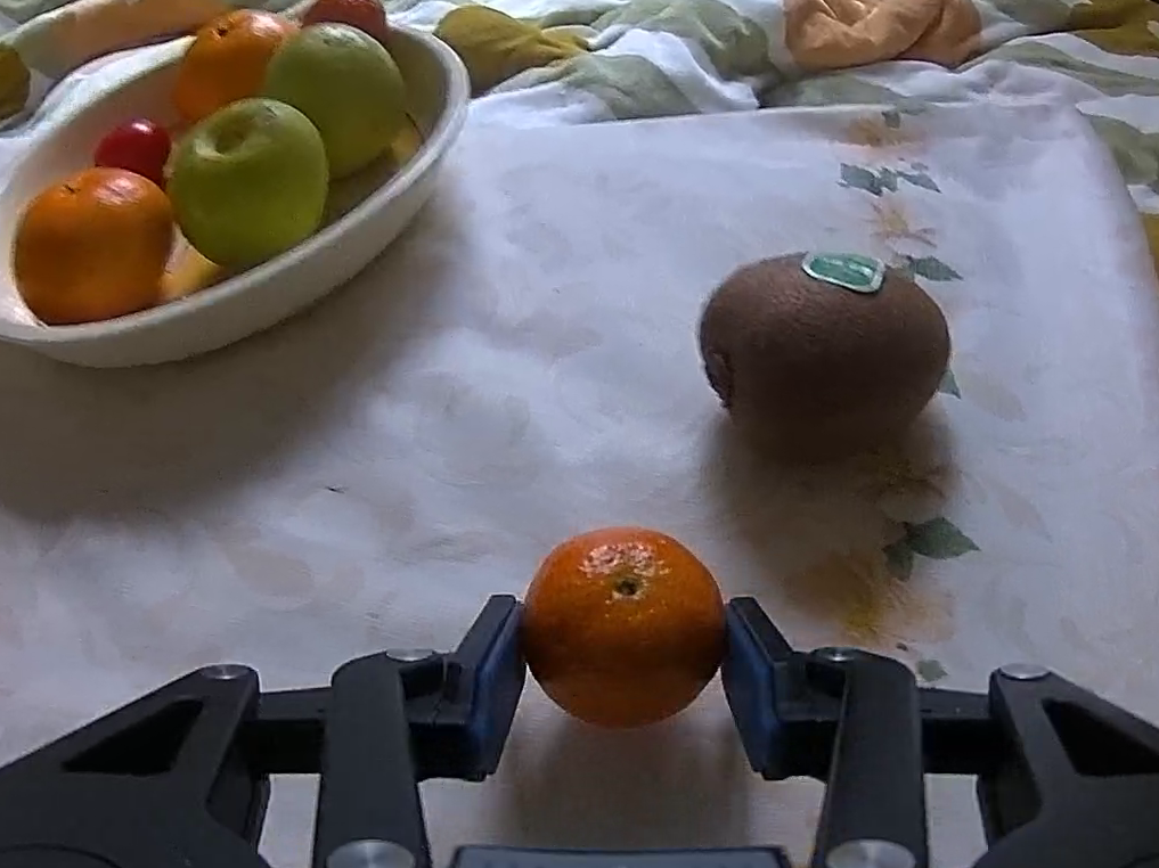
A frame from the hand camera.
If a point cloud filter discards everything beyond a cutoff distance, which of the small orange @ (620, 612) or the little red fruit @ (133, 144) could survive while the other is cut?
the small orange
From the camera's view, to catch the little red fruit @ (133, 144) before it topples sideways into the small orange @ (620, 612), put the support on its right or left side?
right
To find the green apple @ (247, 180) in the image after spotting the small orange @ (620, 612), should I look right or left?
left
